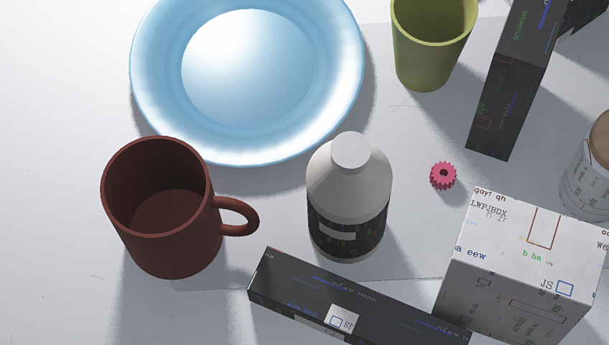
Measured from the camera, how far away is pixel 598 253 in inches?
28.32

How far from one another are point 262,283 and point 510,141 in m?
0.25

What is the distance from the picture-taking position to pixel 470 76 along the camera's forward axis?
3.138 feet

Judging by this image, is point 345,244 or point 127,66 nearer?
point 345,244

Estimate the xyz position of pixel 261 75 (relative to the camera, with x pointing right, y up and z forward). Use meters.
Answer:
(-0.040, 0.091, 0.956)

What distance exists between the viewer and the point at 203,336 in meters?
0.87

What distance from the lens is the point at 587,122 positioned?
0.94 meters

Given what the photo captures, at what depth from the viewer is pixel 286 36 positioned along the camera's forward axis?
3.189ft

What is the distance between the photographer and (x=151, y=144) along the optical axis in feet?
2.70

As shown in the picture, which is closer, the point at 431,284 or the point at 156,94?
the point at 431,284

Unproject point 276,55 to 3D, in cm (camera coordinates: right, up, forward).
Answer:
(-2.6, 11.0, 96.4)

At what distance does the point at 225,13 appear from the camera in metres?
0.98

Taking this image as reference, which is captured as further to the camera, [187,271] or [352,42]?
[352,42]

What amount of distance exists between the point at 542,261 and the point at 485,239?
0.04 meters

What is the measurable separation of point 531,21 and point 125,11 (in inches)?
16.20

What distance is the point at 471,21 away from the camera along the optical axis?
0.86 m

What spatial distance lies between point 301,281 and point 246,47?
0.811 feet
